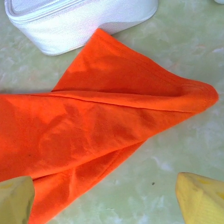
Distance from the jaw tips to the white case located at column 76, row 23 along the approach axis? 22.2 cm.
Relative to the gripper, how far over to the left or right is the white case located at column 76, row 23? Left 3.7 cm.
